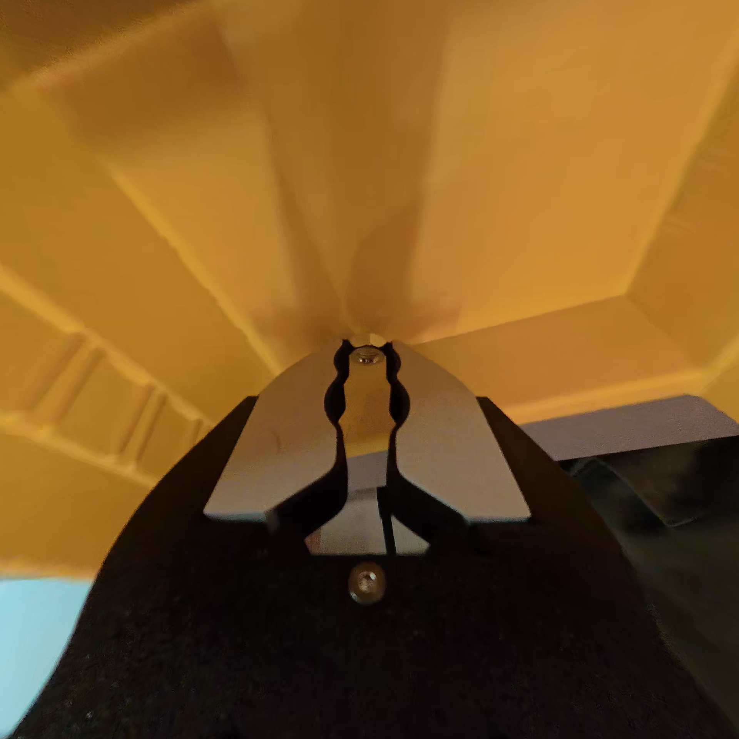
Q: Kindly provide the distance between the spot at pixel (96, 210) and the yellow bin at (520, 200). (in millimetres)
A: 137 mm
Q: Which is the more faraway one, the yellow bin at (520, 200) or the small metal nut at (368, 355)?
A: the small metal nut
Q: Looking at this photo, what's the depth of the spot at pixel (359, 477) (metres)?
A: 0.308 m
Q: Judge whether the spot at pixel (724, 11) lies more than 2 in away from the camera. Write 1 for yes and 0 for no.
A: 1
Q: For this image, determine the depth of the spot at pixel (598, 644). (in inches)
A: 1.7 in
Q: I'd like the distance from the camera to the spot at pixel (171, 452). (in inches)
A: 4.0 in
